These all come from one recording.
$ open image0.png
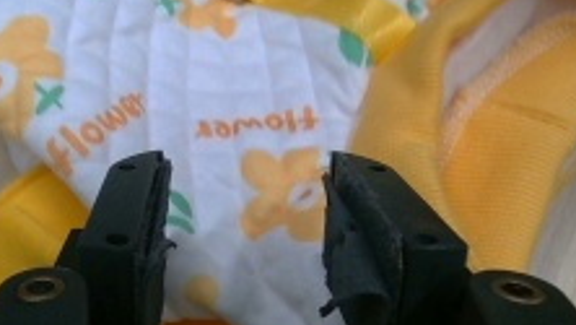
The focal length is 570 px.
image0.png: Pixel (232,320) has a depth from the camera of 103mm.
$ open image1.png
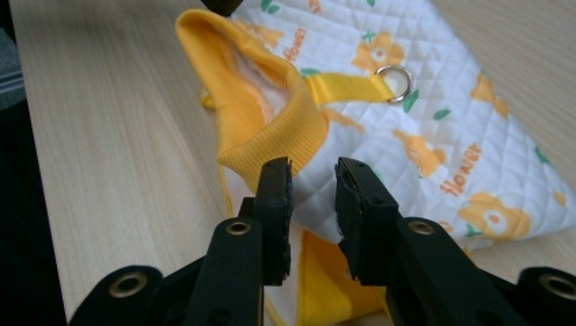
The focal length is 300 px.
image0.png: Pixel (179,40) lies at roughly 162mm from the camera.
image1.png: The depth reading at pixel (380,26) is 175mm.
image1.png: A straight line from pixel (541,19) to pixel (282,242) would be 309mm long.
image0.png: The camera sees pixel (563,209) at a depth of 180mm.
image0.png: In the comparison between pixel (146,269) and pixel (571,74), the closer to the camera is pixel (146,269).
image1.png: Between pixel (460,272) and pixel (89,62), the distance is 252mm.
